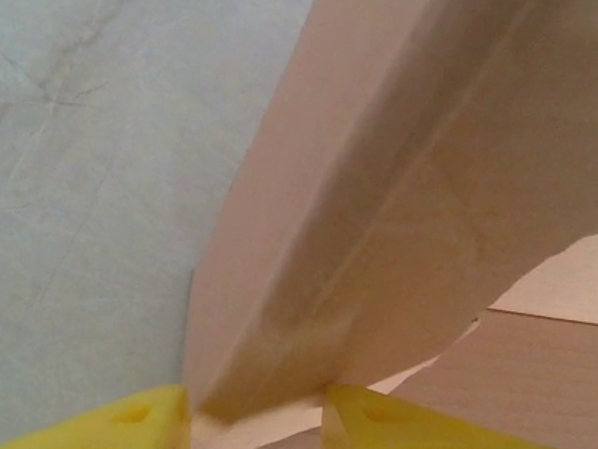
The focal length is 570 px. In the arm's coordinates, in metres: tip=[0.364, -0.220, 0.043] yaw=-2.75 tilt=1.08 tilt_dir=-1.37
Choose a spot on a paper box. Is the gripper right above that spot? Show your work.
Paper box: at (448, 112)
Where the gripper would land: (255, 415)
Offset right in the image ≈ -0.004 m
Offset up in the image ≈ 0.010 m
Image right, in the arm's axes = (cos(yaw), sin(yaw)) = (cos(-2.75), sin(-2.75)) = (-0.924, -0.382)
Image up, in the arm's axes = (-sin(yaw), cos(yaw)) = (0.382, -0.924)
Move = offset right · image right + offset up · image up = -0.004 · (-0.924, -0.382) + 0.010 · (0.382, -0.924) = (0.008, -0.008) m
New position = tip + move = (0.364, -0.220) + (0.008, -0.008) = (0.372, -0.228) m
Distance to move = √(0.008² + (-0.008)²) = 0.011 m
Lined up (within 0.02 m)? 0.011 < 0.02, so yes
